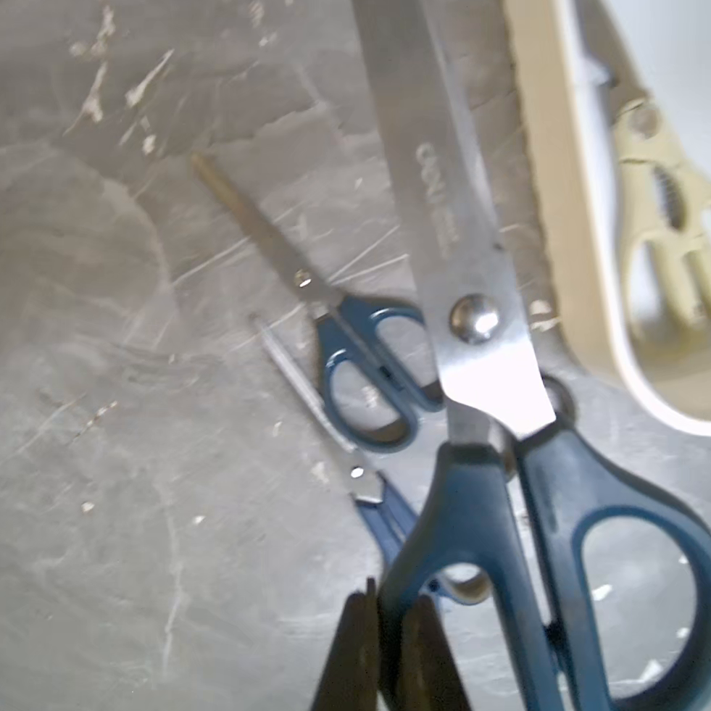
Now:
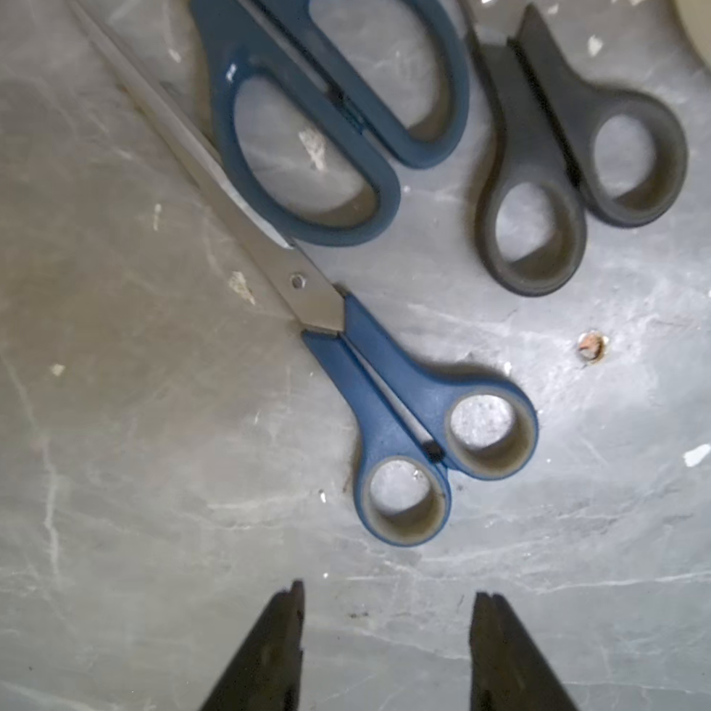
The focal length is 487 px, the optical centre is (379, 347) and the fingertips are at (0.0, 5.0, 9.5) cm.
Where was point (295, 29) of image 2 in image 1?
[367, 339]
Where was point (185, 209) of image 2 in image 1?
[293, 426]
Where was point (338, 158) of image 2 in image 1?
[385, 401]
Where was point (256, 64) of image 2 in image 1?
[345, 356]
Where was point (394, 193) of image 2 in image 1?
[415, 422]
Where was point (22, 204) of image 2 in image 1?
[200, 419]
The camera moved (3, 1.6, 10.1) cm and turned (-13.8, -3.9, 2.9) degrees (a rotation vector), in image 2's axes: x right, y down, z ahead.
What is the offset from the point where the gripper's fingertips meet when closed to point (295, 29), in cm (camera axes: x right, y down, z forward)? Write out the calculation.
Same point in image 1: (367, 339)
Lens distortion: small, but non-square pixels can throw off triangulation
Estimated depth: about 11.9 cm
Right of the camera: about -2.1 cm
Down from the camera: about -7.3 cm
From the fingertips = (right, down, depth) - fingertips = (-2.1, -7.3, 11.9) - (0.0, 5.0, 9.5) = (-2.1, -12.3, 2.4) cm
Between the fingers? no
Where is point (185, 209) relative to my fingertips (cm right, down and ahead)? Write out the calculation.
Same point in image 1: (293, 426)
Lens distortion: small
Corrected for the turn = (293, 426) rotated by (13.8, 3.9, -2.9) degrees = (329, 311)
Parallax in x = 329 - 185 = 144 px
Pixels from centre = 329 - 379 = -50 px
Depth = (focal length * move right - pixels from centre * move ahead) / parallax = (487 * 3 - (-50) * 10.1) / 144 = (1461 - (-505)) / 144 = 1966 / 144 = 13.7 cm
Right of the camera: about -5.4 cm
Down from the camera: about -3.6 cm
From the fingertips = (right, down, depth) - fingertips = (-5.4, -3.6, 13.7) - (0.0, 5.0, 9.5) = (-5.4, -8.6, 4.2) cm
Between the fingers? no
